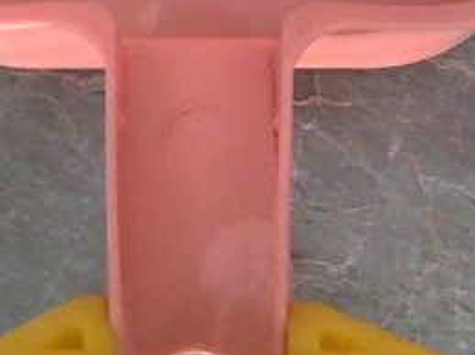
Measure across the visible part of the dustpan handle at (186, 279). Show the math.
True size ≈ 2.2 cm
Edges: (109, 279), (288, 279)
Apparent size = 288 - 109 = 179 px
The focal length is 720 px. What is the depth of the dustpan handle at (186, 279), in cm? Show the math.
Distance from the camera = focal length · true size / apparent size = 720 · 2.2 / 179 = 8.8 cm
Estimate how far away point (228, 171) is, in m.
0.09
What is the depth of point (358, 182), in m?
0.13
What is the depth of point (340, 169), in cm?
13.3
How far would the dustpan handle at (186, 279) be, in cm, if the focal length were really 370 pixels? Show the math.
Distance from the camera = focal length · true size / apparent size = 370 · 2.2 / 179 = 4.5 cm
